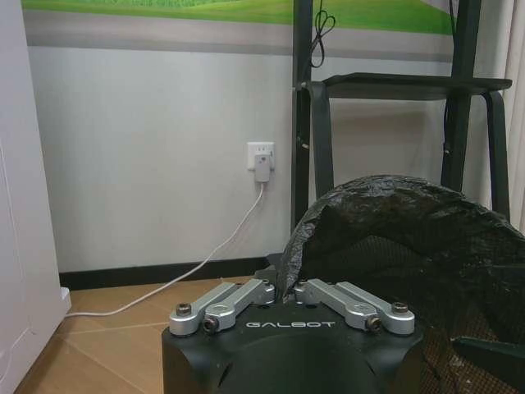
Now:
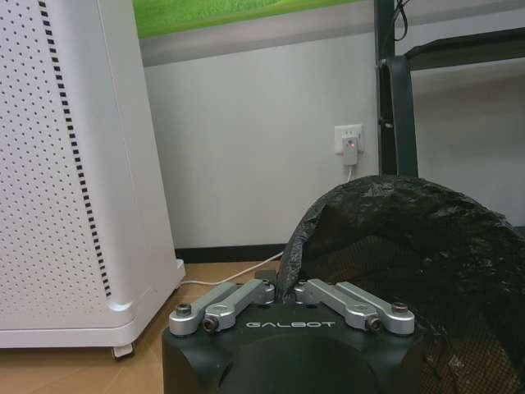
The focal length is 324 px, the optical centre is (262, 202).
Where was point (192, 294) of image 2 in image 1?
[79, 330]
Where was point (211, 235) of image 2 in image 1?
[102, 256]
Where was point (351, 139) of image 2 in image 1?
[264, 156]
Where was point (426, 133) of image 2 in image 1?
hidden
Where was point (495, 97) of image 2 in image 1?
[382, 130]
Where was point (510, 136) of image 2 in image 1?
[392, 164]
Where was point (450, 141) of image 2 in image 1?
[348, 165]
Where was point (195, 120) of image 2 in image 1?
[89, 119]
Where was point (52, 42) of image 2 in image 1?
out of view
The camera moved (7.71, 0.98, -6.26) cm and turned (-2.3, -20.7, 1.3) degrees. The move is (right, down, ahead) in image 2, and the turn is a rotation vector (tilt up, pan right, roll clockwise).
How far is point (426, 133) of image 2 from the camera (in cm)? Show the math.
Match in image 1: hidden, so can't triangulate
Estimated depth ≈ 95.2 cm
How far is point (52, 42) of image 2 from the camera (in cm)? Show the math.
Match in image 1: out of view, so can't triangulate
Estimated depth ≈ 52.5 cm
